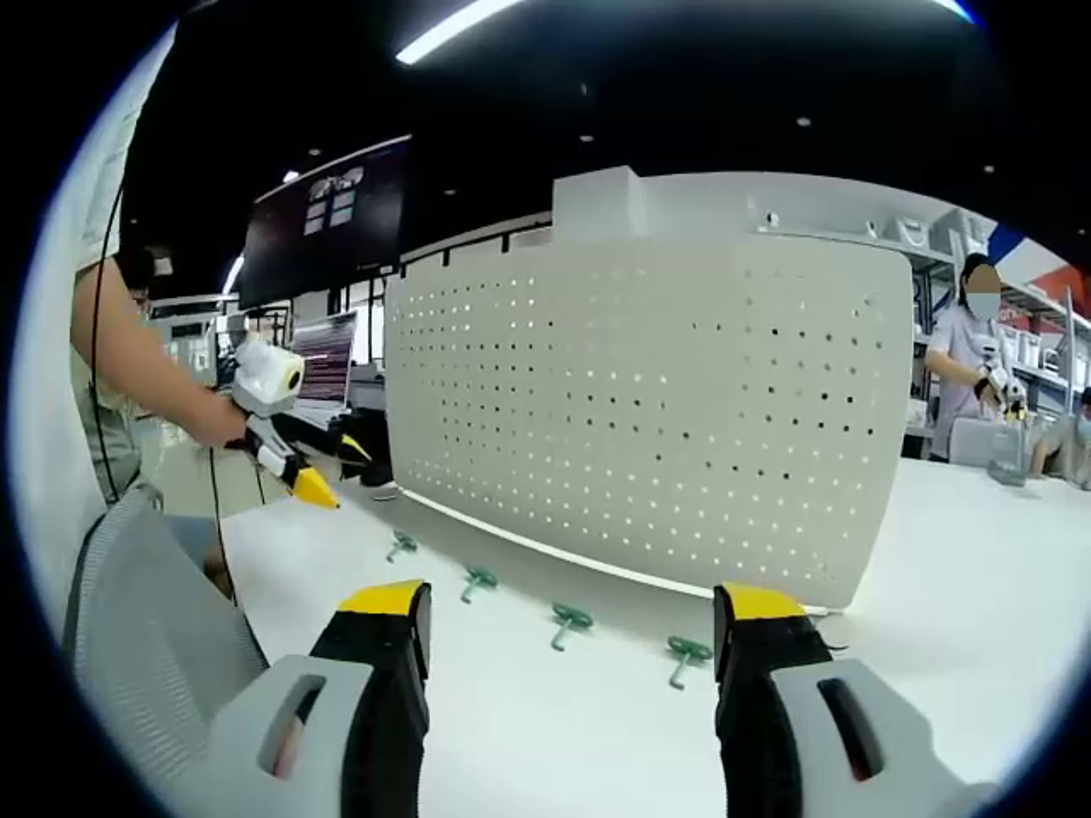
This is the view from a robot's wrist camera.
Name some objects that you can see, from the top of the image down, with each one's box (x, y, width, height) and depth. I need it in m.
1. black monitor: [239, 136, 170, 172], 0.620 m
2. white pegboard: [387, 235, 525, 372], 0.324 m
3. green hook: [460, 566, 39, 37], 0.372 m
4. green hook: [551, 603, 42, 48], 0.312 m
5. green hook: [668, 636, 45, 54], 0.259 m

